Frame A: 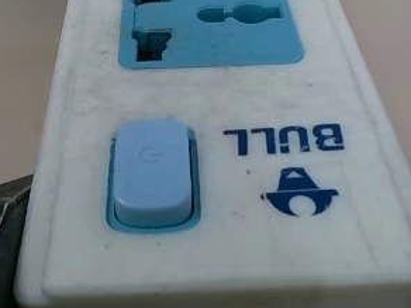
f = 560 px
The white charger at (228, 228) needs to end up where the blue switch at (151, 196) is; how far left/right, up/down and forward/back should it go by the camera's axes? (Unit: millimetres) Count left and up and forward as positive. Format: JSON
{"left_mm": 10, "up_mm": 4, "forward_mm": 0}
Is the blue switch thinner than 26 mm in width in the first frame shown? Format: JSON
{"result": true}
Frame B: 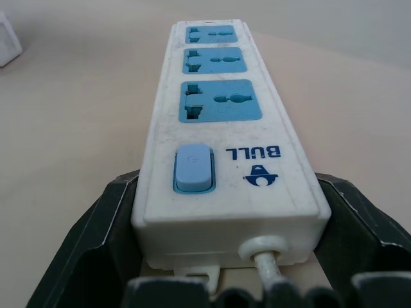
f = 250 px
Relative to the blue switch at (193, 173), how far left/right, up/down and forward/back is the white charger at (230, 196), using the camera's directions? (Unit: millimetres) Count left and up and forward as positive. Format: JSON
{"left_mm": -10, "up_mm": -6, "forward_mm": -1}
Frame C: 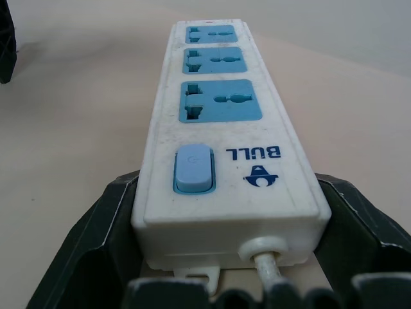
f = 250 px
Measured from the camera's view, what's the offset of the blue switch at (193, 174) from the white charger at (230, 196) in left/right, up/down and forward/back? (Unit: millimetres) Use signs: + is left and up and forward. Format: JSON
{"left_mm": 10, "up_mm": 6, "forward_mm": 1}
